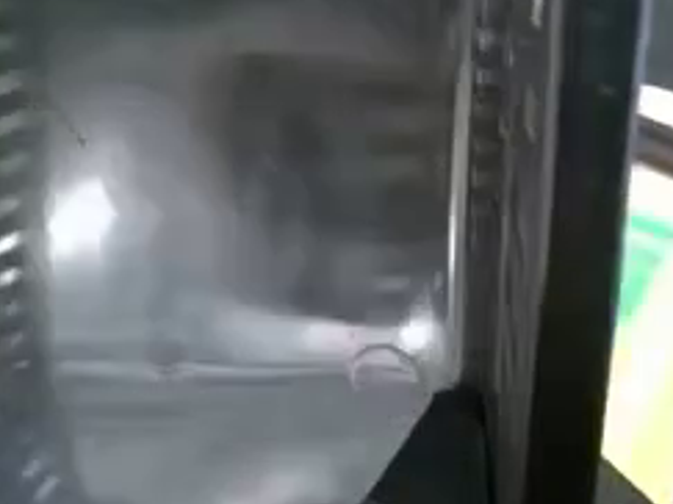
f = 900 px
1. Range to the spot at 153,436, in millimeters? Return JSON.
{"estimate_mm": 182}
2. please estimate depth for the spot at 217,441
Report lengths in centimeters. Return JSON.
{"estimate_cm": 18.0}
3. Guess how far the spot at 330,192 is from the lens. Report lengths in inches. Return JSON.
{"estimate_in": 6.6}
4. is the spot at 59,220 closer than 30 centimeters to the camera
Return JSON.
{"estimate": true}
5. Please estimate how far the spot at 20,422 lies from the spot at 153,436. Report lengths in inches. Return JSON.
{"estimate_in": 1.1}
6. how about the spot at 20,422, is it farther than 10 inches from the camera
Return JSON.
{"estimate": false}
